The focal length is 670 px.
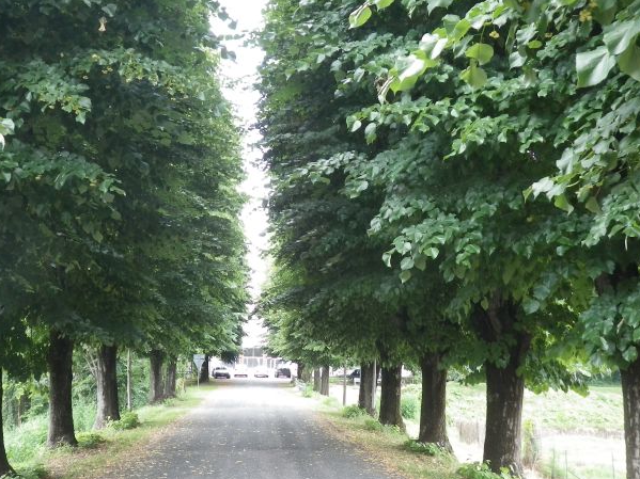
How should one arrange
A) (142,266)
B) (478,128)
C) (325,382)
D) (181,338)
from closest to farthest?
(478,128) < (142,266) < (181,338) < (325,382)

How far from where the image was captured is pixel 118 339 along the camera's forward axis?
12.7 metres

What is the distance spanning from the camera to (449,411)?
38444 mm

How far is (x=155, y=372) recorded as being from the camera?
30.3 m

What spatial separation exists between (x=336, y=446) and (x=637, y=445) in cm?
927

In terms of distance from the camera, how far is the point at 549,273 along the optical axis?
6926 millimetres

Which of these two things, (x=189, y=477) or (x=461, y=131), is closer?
(x=461, y=131)

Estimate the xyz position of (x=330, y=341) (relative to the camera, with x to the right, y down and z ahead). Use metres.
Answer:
(0.28, 2.82, 18.48)

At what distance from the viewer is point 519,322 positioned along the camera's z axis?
35.0 feet

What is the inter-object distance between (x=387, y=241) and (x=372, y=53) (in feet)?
10.5

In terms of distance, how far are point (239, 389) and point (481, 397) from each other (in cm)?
1729

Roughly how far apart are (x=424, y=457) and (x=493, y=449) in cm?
277

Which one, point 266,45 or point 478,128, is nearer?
point 478,128

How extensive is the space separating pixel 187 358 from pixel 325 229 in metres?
28.5

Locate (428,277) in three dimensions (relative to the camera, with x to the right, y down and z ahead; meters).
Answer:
(1.57, 0.55, 9.78)

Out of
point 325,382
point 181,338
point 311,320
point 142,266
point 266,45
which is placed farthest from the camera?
point 325,382

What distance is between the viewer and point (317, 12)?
31.1 feet

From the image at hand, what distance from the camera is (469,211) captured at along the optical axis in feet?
23.9

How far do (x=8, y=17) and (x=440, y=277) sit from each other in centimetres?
689

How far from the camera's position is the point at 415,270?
9.75 m

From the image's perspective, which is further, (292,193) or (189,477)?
(292,193)

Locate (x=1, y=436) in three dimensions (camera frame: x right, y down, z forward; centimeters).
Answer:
(-520, 323, 1066)

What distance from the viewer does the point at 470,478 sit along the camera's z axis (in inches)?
418
